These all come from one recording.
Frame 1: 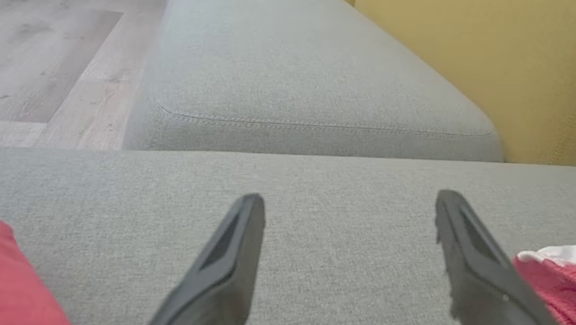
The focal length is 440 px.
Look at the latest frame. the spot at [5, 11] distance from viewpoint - 76.6 in
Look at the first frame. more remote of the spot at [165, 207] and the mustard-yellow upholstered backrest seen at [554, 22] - the mustard-yellow upholstered backrest seen at [554, 22]
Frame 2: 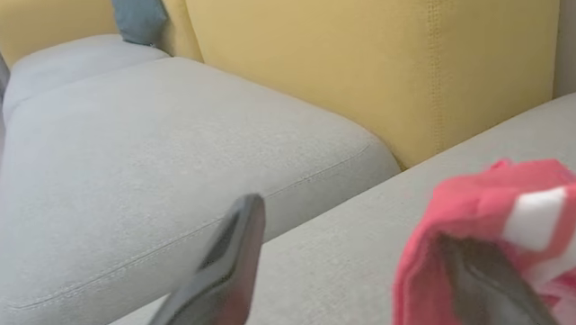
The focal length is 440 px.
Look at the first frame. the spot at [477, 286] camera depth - 2.9 in
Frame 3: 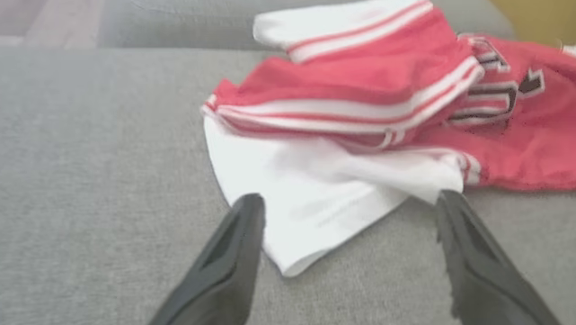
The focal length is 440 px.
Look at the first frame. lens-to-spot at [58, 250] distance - 10.8 in
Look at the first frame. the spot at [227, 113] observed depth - 22.5 in
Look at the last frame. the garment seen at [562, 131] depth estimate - 10.7 in
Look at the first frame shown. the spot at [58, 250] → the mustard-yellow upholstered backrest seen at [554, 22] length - 27.5 in
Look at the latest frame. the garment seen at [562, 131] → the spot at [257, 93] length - 8.0 in
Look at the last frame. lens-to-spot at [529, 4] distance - 24.5 in
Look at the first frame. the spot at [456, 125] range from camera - 25.2 in
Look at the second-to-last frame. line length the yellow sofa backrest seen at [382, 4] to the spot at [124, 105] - 23.6 in
